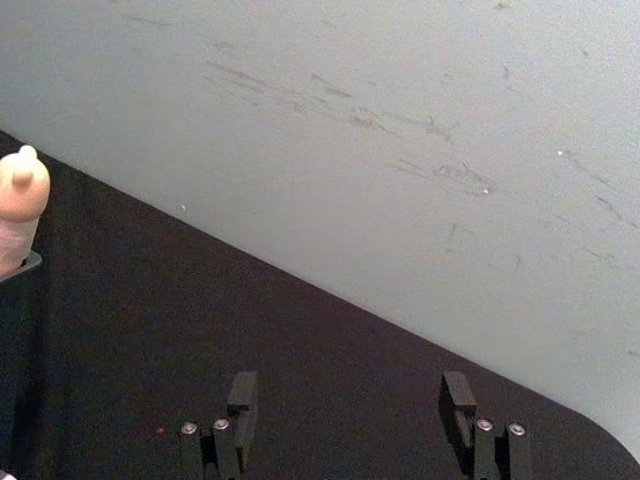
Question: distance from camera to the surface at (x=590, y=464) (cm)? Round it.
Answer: About 37 cm.

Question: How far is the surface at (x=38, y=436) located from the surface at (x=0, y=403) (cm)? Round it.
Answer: About 7 cm.

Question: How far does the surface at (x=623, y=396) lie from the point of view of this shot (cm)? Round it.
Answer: About 41 cm.

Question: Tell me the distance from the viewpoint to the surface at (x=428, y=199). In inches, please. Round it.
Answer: About 16 in.

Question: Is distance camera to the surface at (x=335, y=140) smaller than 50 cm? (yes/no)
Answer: Yes.

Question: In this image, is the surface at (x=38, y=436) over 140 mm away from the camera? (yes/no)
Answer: Yes.

